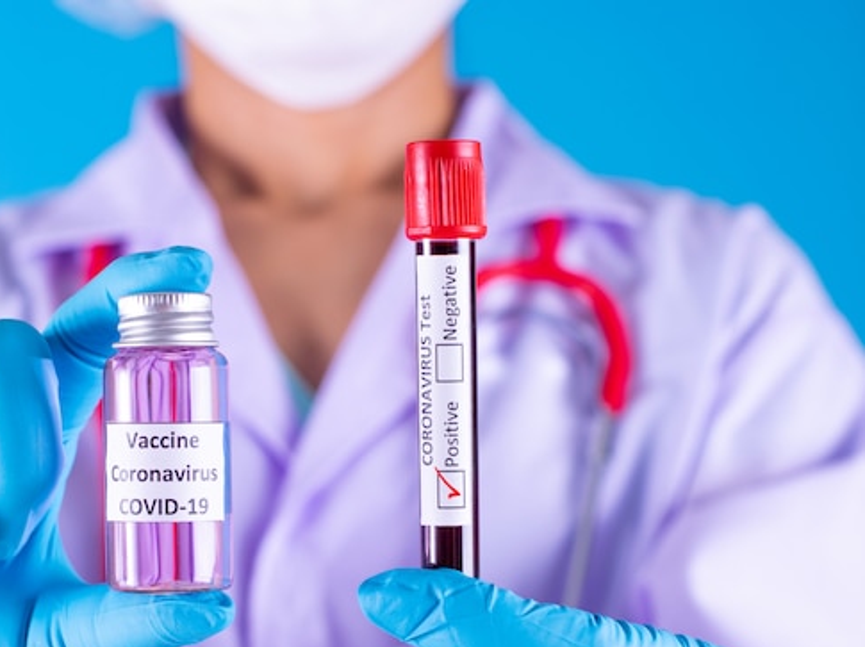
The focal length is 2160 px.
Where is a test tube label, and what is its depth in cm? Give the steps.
Location: (444, 387)
Edge pixels: (444, 255), (444, 523)
Size in the image = 523 - 255 = 268 px
Real size ≈ 5.8 cm
Distance = focal length * real size / size in the image = 2160 * 5.8 / 268 = 46.7 cm
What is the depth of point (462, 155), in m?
0.456
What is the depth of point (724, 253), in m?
0.601
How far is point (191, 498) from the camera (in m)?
0.454
